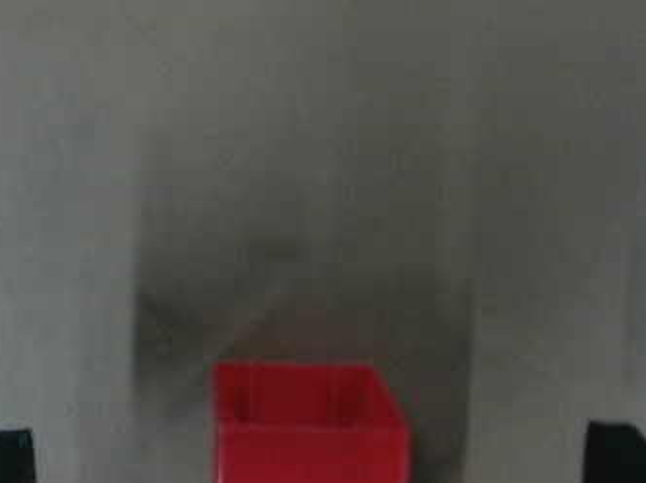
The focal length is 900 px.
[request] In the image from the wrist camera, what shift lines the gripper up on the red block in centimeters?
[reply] 0.0 cm to the right and 0.9 cm up
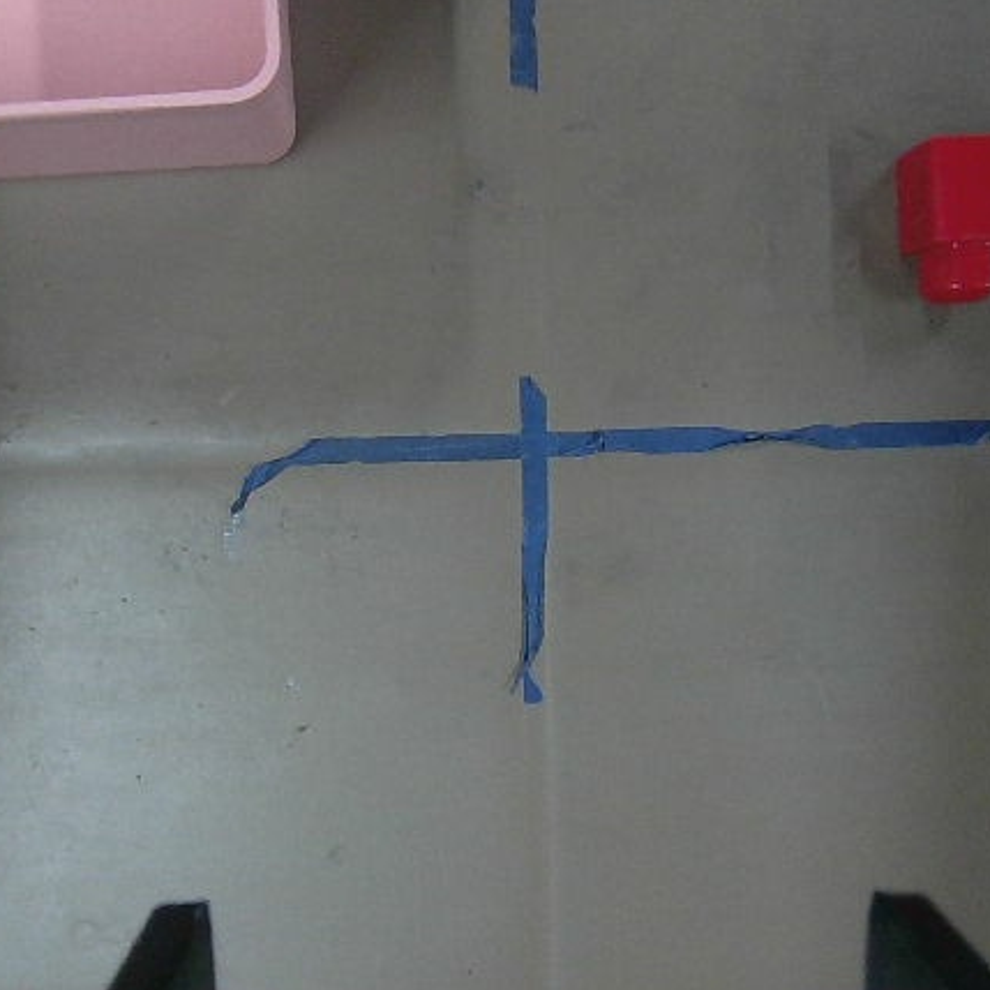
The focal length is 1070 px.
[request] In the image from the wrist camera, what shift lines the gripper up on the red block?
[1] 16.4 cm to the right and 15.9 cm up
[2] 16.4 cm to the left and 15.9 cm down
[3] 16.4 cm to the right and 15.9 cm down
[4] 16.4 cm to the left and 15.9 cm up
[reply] [1] 16.4 cm to the right and 15.9 cm up
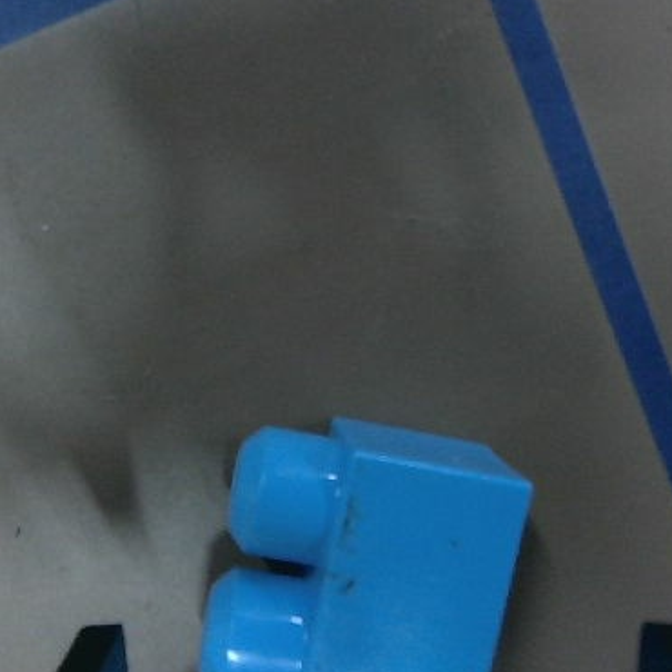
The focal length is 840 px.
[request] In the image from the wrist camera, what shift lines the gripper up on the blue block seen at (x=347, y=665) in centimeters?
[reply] 0.7 cm to the left and 0.8 cm down
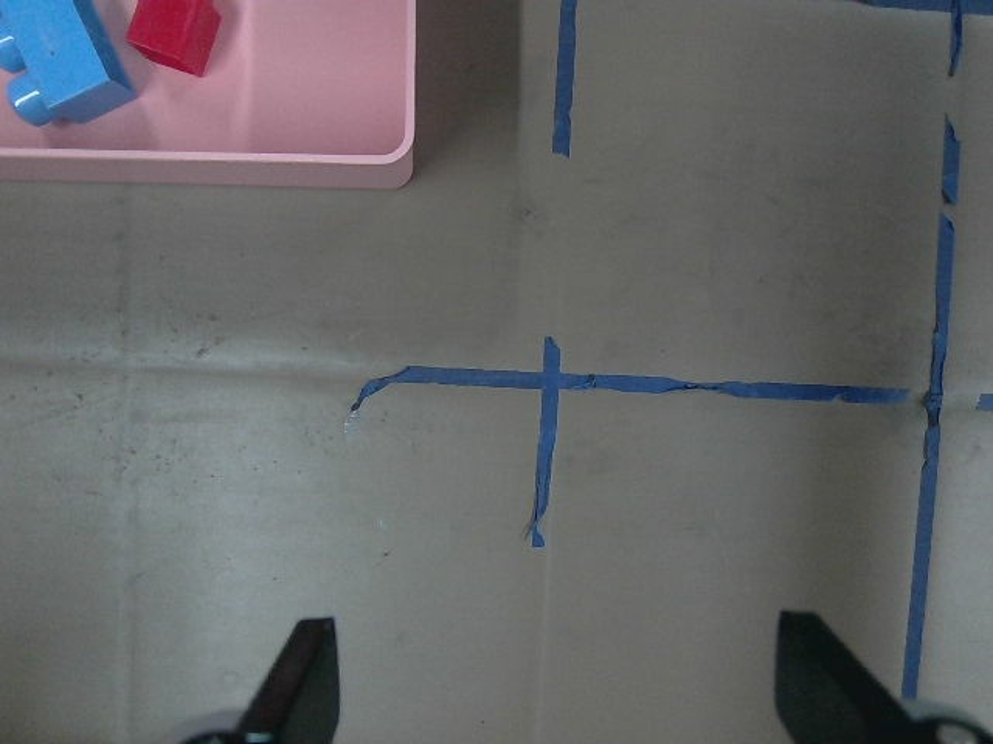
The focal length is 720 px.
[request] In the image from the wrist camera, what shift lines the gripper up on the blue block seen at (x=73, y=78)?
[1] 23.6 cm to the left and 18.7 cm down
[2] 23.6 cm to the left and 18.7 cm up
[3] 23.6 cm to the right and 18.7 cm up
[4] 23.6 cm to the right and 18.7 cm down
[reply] [2] 23.6 cm to the left and 18.7 cm up
